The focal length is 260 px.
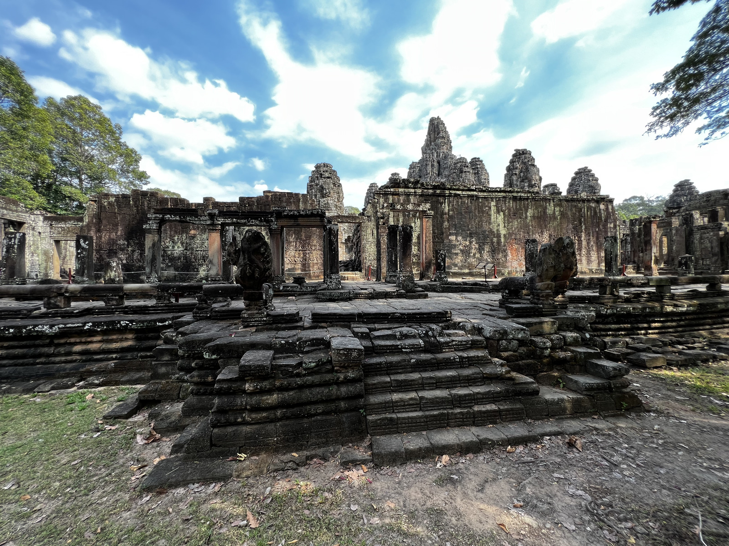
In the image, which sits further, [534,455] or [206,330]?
[206,330]

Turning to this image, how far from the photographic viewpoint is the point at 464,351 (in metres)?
3.61

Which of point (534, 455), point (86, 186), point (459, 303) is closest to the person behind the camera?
point (534, 455)

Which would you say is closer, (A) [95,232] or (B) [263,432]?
(B) [263,432]

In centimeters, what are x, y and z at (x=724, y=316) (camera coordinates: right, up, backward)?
(893, -109, -651)

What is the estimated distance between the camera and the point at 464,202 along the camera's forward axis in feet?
52.1

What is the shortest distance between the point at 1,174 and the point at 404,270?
2526cm

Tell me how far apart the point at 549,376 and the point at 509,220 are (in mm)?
15140

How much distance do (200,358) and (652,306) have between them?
8899 mm

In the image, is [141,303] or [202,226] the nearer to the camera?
[141,303]

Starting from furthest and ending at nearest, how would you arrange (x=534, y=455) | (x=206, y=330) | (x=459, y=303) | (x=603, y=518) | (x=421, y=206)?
1. (x=421, y=206)
2. (x=459, y=303)
3. (x=206, y=330)
4. (x=534, y=455)
5. (x=603, y=518)

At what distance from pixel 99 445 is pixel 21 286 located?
436 cm

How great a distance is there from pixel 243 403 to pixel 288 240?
13.2m

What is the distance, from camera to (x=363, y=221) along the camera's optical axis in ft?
45.9

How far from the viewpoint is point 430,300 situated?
23.8 ft

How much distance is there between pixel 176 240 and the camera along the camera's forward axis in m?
14.8

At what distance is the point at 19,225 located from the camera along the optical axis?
1361 cm

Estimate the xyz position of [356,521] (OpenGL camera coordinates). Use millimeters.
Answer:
(-62, -1826, -1927)

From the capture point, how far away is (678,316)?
20.1ft

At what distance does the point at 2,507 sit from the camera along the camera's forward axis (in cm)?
208

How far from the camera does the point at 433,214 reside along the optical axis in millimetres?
15523

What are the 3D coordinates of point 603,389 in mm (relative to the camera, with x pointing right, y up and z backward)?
(3105, -1521, -3420)

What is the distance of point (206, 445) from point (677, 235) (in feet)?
94.6
